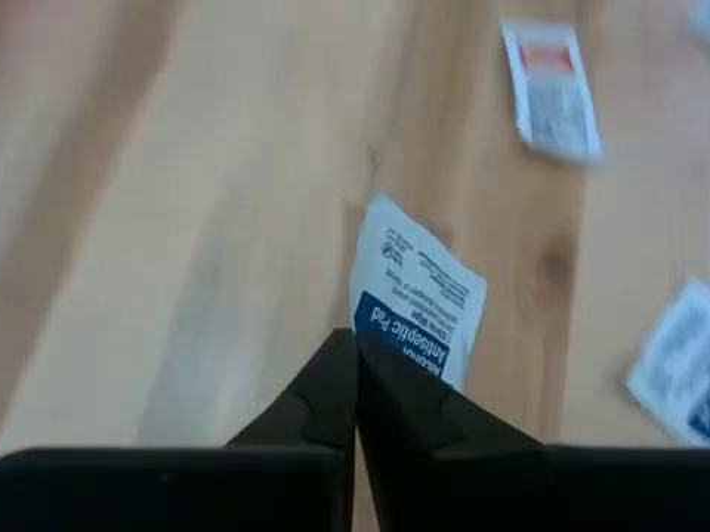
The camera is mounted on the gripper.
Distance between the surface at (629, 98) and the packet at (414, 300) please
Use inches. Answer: My estimate is 6 inches.
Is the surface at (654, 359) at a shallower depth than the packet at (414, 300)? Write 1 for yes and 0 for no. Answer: 0
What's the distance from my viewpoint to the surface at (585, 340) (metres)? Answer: The depth is 0.17 metres.
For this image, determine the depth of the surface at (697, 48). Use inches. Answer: I'd say 8 inches.
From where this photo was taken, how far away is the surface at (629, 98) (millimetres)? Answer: Roughly 199 millimetres.
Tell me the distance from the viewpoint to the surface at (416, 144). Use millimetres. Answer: About 188 millimetres.
